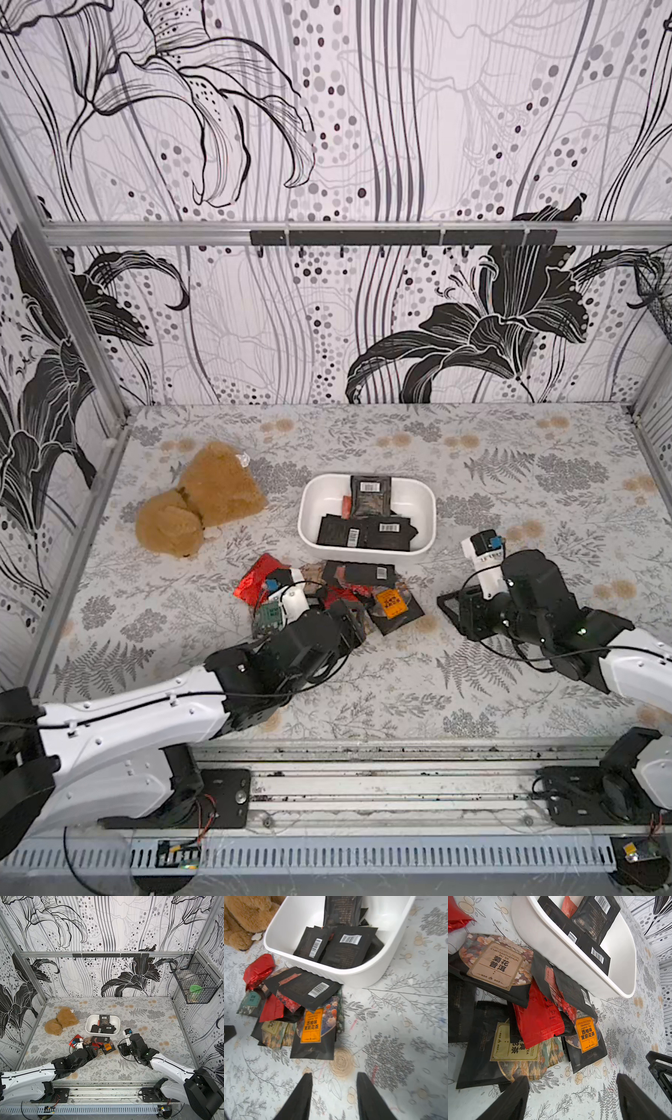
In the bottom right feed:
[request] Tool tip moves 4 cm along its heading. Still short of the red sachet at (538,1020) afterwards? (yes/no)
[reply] yes
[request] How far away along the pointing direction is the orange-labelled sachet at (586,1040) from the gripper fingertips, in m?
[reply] 0.096 m
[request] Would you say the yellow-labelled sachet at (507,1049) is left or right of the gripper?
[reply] left
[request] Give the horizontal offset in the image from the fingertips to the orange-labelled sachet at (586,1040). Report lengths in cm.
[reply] 2.7 cm to the right
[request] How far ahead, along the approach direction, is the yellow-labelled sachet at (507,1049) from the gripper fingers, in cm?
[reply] 4.1 cm
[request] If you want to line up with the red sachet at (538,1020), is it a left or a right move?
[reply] left
